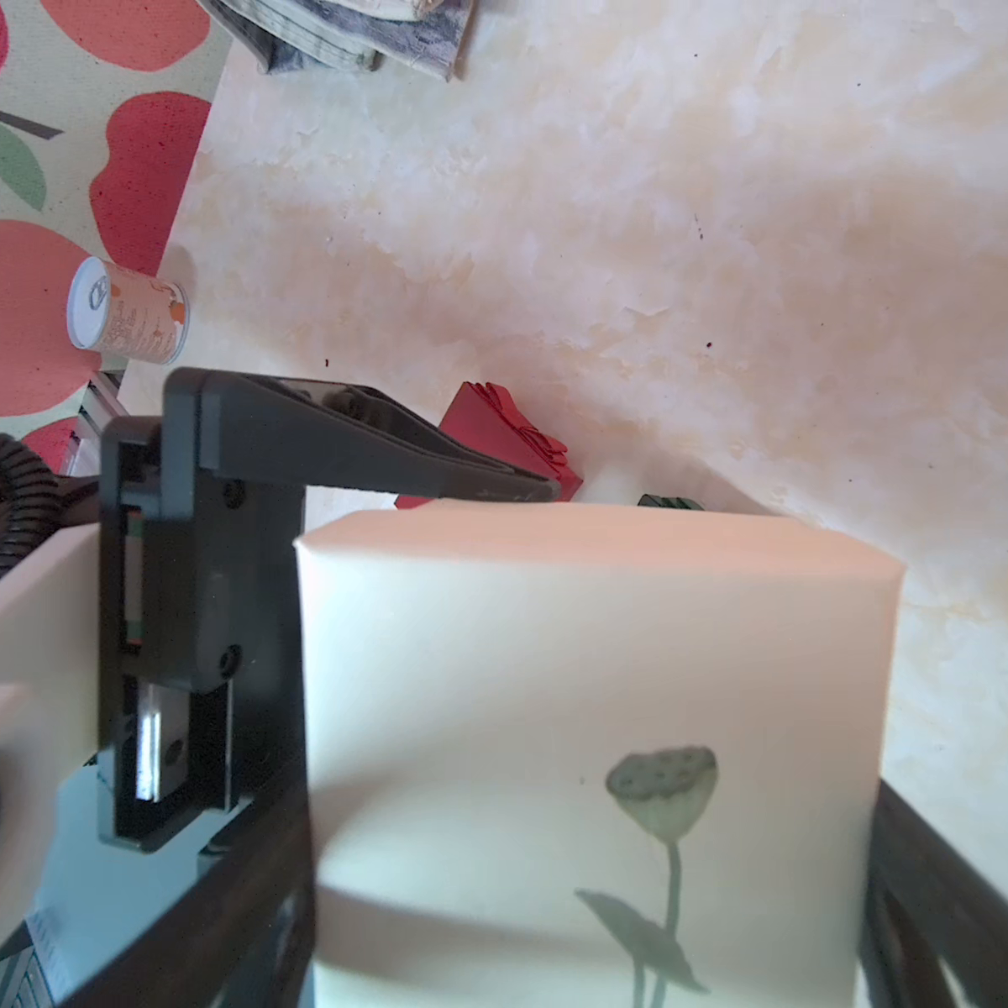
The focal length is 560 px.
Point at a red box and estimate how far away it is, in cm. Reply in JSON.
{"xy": [486, 422], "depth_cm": 30.6}
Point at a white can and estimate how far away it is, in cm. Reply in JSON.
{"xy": [128, 309], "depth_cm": 48.1}
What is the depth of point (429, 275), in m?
0.383
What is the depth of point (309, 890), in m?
0.086
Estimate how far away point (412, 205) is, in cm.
39.4
